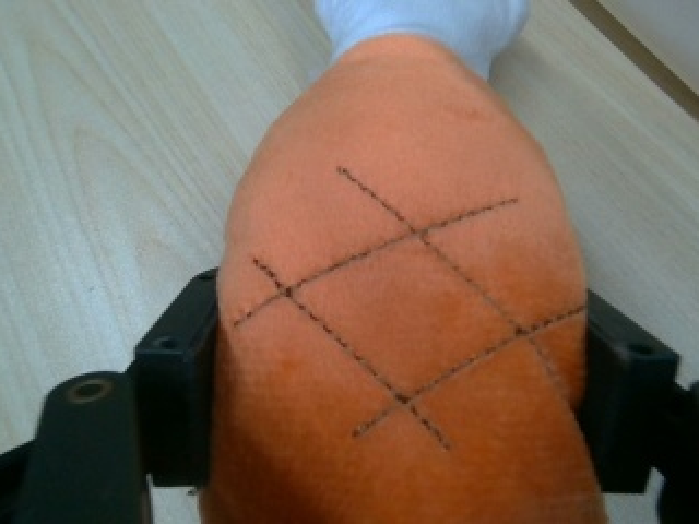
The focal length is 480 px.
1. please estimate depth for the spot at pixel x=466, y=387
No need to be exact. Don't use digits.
sixty-eight millimetres
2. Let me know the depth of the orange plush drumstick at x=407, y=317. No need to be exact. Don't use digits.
sixty-nine millimetres
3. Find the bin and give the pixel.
not in this picture
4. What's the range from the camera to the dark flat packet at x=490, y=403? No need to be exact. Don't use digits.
can't see any dark flat packet
